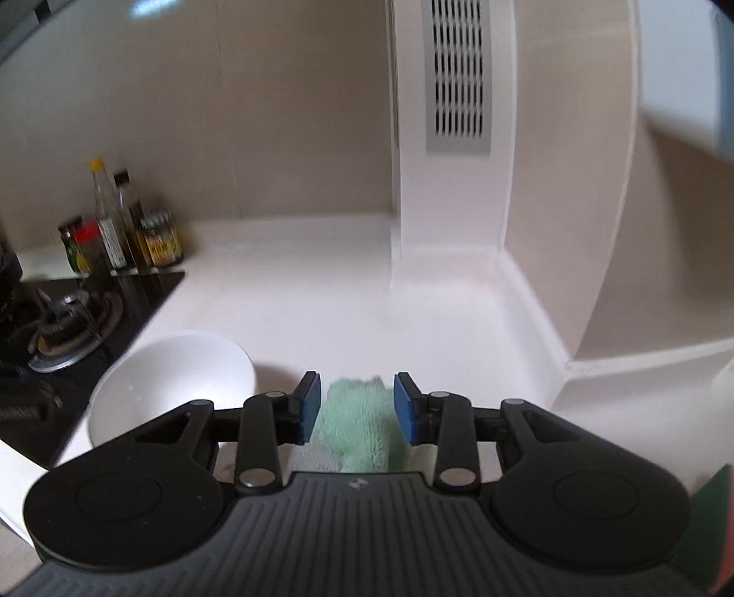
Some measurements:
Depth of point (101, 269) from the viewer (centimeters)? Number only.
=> 48.0
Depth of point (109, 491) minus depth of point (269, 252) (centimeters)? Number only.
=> -52.9
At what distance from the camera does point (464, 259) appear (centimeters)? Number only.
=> 49.2
